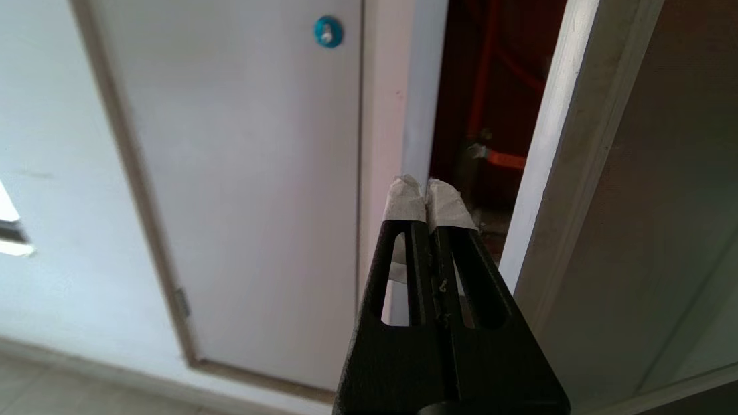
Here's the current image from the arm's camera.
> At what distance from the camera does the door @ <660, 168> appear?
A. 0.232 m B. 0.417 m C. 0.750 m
A
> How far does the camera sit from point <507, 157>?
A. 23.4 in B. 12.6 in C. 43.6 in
A
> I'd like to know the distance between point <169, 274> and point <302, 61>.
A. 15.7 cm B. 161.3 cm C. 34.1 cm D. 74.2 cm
D
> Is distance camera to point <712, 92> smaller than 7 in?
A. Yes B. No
B
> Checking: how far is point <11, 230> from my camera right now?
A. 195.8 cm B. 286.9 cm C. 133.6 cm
C
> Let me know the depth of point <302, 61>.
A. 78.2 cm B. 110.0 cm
A
